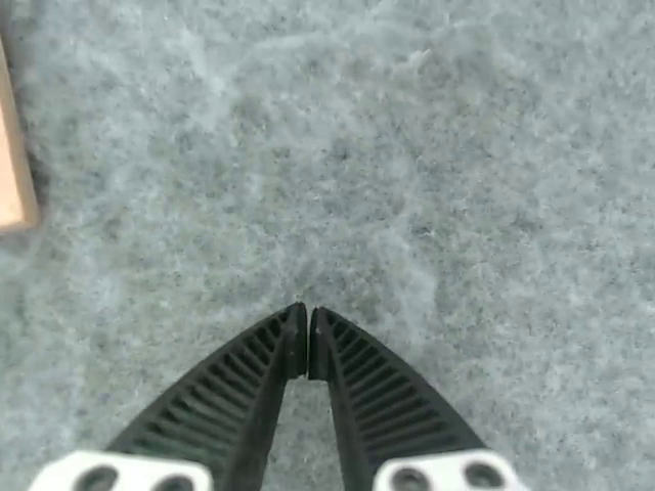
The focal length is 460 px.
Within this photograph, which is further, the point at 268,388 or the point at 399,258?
the point at 399,258

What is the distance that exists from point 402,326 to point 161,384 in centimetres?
7.1

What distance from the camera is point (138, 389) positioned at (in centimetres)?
12.6

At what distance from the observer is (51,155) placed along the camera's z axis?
0.418ft

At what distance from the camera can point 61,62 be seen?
0.429 feet

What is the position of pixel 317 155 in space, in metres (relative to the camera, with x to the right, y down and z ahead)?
(-0.006, -0.028, 0.141)

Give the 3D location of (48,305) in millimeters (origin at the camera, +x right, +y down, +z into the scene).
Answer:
(-77, 16, 123)

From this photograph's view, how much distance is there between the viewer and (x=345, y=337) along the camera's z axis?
0.115 meters

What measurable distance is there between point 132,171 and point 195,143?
0.019 m

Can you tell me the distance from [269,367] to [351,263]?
0.047 metres

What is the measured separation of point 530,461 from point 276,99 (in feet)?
0.449

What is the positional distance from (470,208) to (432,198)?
13 mm

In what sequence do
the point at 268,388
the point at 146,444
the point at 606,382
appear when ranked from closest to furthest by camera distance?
the point at 146,444, the point at 268,388, the point at 606,382

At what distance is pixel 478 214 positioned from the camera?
0.491ft

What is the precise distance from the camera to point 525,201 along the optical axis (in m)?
0.153

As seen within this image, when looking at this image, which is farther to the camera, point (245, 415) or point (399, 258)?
point (399, 258)

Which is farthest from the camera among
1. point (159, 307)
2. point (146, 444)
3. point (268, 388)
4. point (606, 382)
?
point (606, 382)

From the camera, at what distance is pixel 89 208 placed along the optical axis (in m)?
0.128

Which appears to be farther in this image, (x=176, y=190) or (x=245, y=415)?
(x=176, y=190)

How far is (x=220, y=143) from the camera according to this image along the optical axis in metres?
0.136

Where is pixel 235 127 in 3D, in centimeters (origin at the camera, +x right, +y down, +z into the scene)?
(-3.0, -3.5, 13.7)

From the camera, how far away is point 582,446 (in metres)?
0.149

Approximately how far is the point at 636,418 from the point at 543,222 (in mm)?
72
